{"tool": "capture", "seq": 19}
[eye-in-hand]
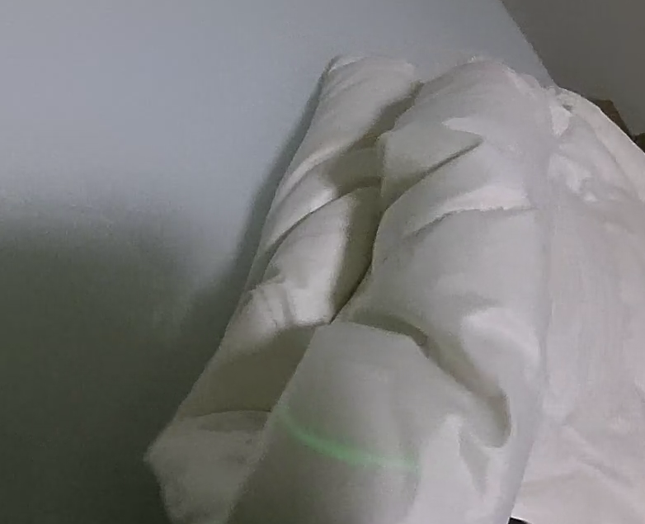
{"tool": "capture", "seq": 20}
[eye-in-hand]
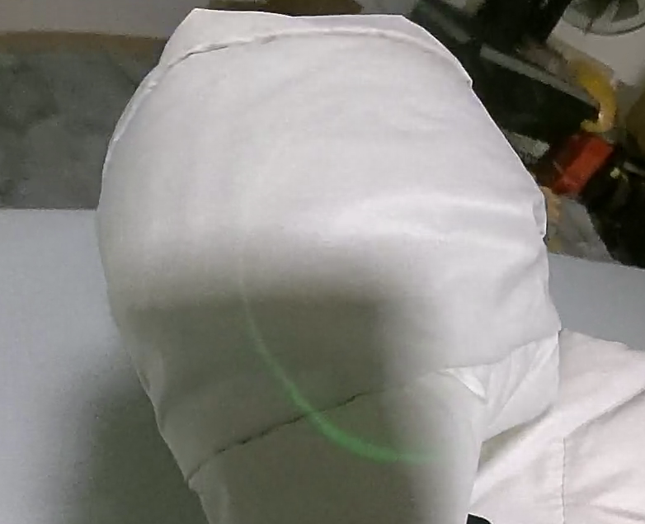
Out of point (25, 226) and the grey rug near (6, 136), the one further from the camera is the grey rug near (6, 136).
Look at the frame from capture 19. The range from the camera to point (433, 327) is 85 millimetres.
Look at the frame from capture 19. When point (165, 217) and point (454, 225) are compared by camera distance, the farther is point (165, 217).
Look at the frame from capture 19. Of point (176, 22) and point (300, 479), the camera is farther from point (176, 22).
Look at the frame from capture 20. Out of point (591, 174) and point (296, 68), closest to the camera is point (296, 68).
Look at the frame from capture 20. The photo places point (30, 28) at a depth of 1210 millimetres.
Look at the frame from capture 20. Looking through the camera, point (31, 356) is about 271 millimetres away.
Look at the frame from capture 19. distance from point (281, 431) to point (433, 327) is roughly 31 millimetres
